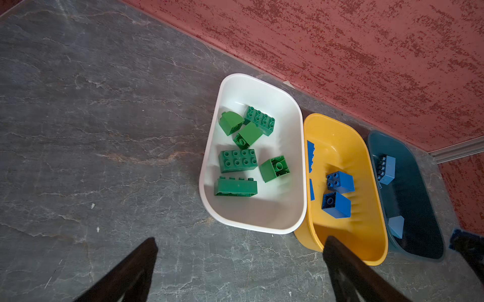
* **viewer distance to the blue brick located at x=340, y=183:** 13in
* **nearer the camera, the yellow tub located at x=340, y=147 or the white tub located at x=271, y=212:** the white tub
